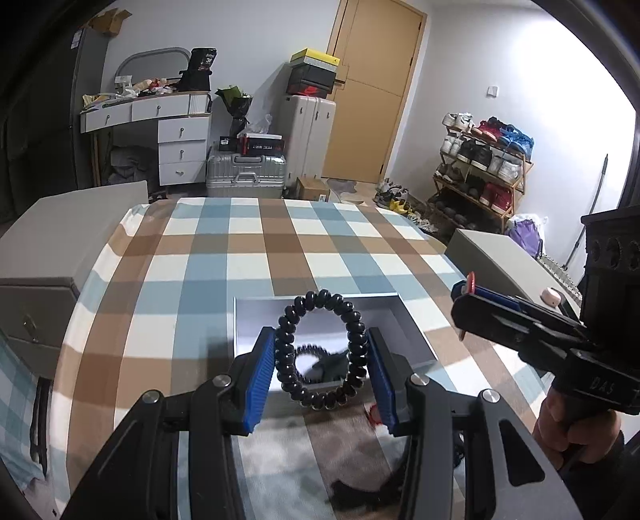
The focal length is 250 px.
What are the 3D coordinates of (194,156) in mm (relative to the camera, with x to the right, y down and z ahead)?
(-810, -750, 1306)

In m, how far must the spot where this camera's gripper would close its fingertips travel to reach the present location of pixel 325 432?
0.128

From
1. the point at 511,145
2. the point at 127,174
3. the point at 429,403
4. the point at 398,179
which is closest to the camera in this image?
the point at 429,403

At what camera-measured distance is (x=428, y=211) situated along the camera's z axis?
174.9cm

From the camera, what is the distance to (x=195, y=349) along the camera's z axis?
0.231m

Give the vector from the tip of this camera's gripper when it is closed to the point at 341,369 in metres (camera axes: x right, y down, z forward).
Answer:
(0.020, 0.054, 0.085)

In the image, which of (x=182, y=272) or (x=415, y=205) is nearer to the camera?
(x=182, y=272)

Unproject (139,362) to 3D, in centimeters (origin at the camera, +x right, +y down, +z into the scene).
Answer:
(-19.1, 9.4, 19.6)

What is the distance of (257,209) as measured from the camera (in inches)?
20.12

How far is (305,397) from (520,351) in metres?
0.108

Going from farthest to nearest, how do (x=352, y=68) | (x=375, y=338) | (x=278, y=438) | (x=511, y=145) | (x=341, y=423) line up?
(x=352, y=68) → (x=511, y=145) → (x=341, y=423) → (x=278, y=438) → (x=375, y=338)

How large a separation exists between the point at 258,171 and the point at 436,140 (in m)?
1.569

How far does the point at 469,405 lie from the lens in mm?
63

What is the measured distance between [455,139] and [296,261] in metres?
1.601

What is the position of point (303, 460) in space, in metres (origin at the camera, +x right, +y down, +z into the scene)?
(-0.015, 0.161, 0.167)

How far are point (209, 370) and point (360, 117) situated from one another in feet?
7.736

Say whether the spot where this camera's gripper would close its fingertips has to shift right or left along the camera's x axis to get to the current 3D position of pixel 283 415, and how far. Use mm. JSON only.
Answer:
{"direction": "left", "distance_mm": 34}

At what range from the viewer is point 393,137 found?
2.151 m

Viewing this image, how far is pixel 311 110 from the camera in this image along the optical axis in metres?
1.334

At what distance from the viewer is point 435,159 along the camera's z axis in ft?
6.023

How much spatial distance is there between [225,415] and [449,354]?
1.041 ft

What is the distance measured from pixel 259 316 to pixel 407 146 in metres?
2.465

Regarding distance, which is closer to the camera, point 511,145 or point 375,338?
point 375,338

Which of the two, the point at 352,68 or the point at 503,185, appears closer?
the point at 503,185

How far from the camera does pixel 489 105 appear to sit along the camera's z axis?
1.181 metres

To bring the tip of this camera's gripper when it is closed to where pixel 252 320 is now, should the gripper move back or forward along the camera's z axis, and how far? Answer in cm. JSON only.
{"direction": "forward", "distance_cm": 11.0}

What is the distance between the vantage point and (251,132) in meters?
1.404
